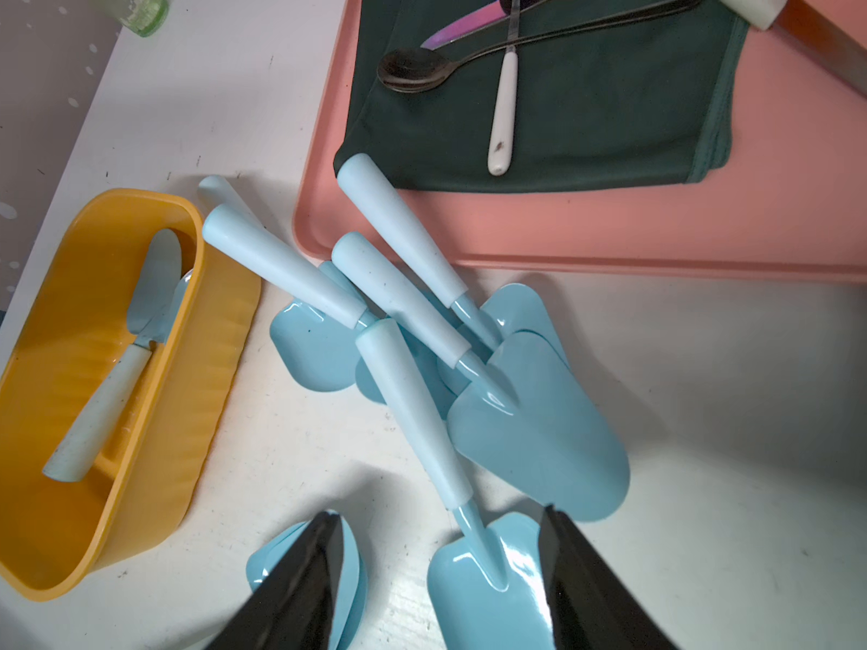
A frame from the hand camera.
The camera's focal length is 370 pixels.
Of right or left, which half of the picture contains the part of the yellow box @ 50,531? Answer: left
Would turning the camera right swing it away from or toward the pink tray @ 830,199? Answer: toward
